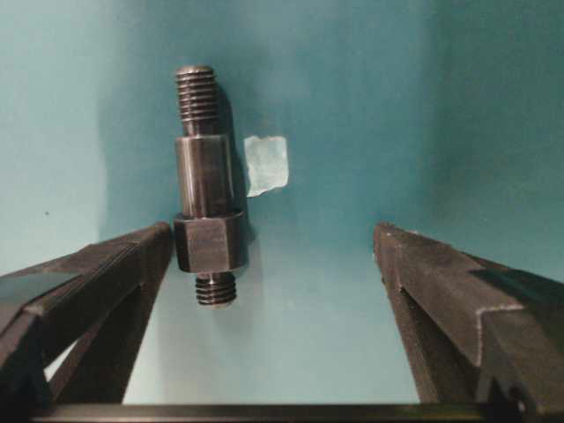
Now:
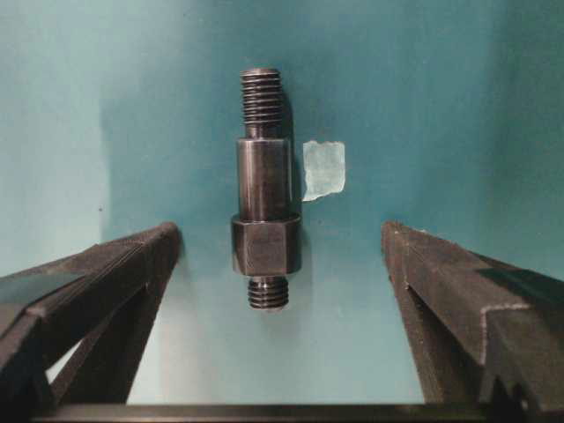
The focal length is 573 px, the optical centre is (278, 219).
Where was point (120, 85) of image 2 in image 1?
[58, 88]
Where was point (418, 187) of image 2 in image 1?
[360, 178]
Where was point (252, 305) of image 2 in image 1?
[200, 302]
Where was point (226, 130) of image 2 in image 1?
[166, 129]
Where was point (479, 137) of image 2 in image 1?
[418, 126]
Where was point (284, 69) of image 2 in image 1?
[220, 66]
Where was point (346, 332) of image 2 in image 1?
[298, 325]
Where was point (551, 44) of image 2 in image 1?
[483, 32]
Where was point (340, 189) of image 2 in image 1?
[284, 184]
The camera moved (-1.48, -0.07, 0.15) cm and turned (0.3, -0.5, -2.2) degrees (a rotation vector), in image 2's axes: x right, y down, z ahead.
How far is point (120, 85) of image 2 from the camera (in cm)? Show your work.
Match in image 1: (58, 88)
Lens distortion: small
Without the rotation = (58, 88) rotated by (-0.3, 0.5, 2.2) degrees = (69, 83)
Disparity in x = 69 − 120 = -51 px
Pixels from centre = 69 − 278 = -209 px
Depth = (focal length × move right − pixels from centre × move ahead) / disparity = (573 × (-1.48) − (-209) × 0.15) / (-51) = (-848.04 − (-31.35)) / (-51) = -816.69 / (-51) = 16.0 cm
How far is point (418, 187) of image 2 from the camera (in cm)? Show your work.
Match in image 1: (360, 178)
Lens distortion: small
Without the rotation = (360, 178) rotated by (-0.3, 0.5, 2.2) degrees = (367, 184)
Disparity in x = 367 − 418 = -51 px
Pixels from centre = 367 − 278 = 89 px
Depth = (focal length × move right − pixels from centre × move ahead) / disparity = (573 × (-1.48) − 89 × 0.15) / (-51) = (-848.04 − 13.35) / (-51) = -861.39 / (-51) = 16.9 cm
